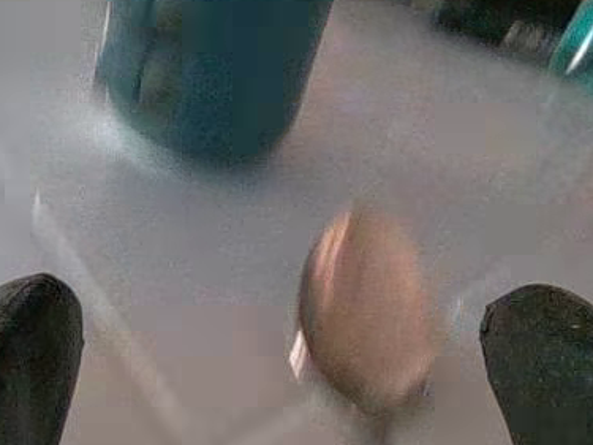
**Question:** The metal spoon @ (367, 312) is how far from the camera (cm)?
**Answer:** 16.0 centimeters

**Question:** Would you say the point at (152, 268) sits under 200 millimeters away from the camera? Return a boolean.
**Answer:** true

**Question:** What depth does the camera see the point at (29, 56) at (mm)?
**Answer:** 269 millimeters

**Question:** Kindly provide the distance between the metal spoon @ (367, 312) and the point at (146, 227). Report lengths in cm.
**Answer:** 6.8 centimeters

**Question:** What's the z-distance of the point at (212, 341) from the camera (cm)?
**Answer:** 14.7 centimeters

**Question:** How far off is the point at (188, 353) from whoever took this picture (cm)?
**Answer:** 14.1 centimeters

